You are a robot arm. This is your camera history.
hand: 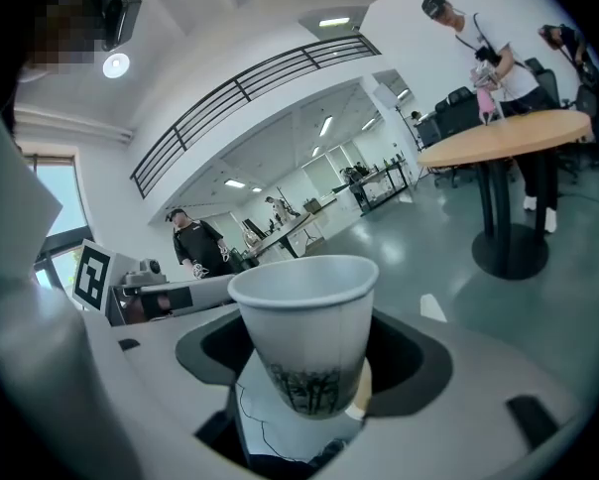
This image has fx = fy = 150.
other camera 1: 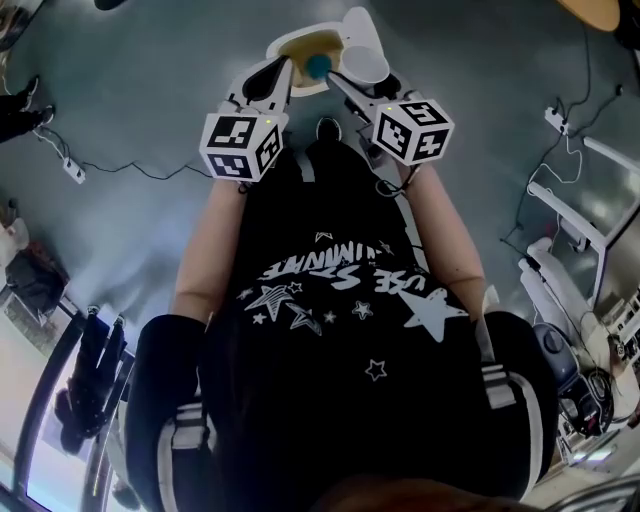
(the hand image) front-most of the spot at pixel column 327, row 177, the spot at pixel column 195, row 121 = spot at pixel column 195, row 121
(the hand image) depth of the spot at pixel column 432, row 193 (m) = 1.6
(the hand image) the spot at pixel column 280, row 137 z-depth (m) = 3.5
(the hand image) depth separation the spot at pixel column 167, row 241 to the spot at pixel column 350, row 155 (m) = 3.5
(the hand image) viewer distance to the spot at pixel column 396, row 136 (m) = 2.3
